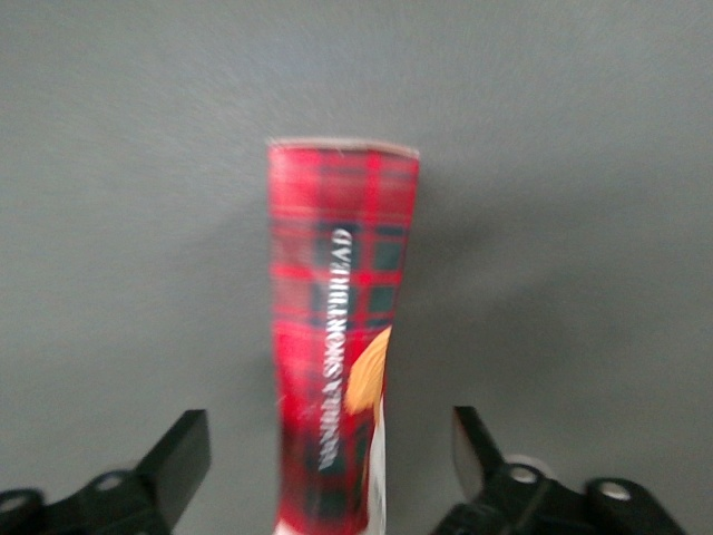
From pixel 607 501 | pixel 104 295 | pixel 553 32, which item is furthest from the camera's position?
pixel 104 295

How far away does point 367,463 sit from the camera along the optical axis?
5.50 inches

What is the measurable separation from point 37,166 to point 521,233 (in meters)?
0.237

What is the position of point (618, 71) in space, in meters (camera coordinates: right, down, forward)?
(0.122, -0.095, 0.202)

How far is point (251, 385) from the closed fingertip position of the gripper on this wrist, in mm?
81

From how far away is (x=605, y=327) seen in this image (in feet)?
0.738

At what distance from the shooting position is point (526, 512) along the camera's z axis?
91 mm

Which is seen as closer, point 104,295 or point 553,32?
point 553,32

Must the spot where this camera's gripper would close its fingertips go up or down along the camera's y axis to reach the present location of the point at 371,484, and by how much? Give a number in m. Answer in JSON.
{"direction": "down", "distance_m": 0.021}

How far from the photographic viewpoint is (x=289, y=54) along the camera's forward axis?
0.197 m

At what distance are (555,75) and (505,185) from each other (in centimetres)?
5.5

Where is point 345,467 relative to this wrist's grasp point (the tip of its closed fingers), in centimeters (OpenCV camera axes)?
(0.8, 0.8, -3.0)

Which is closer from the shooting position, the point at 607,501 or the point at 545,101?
the point at 607,501

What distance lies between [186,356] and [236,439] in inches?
2.13

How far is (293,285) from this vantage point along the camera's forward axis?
12.5 cm

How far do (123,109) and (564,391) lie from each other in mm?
264

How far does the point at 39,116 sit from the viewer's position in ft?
0.660

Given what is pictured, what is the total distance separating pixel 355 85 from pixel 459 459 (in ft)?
0.535

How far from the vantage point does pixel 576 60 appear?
0.200 m

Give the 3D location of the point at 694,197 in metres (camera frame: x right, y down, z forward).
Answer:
(0.166, -0.037, 0.213)

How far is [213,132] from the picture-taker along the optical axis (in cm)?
20.4

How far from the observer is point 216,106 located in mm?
202

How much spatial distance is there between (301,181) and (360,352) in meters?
0.052

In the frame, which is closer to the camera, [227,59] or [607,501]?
[607,501]

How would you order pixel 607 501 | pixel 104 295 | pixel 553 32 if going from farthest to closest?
pixel 104 295
pixel 553 32
pixel 607 501

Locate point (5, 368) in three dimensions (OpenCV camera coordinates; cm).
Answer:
(-18.6, 5.0, 22.6)

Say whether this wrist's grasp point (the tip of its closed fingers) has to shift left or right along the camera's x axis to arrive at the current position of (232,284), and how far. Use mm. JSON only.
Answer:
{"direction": "left", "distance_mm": 52}
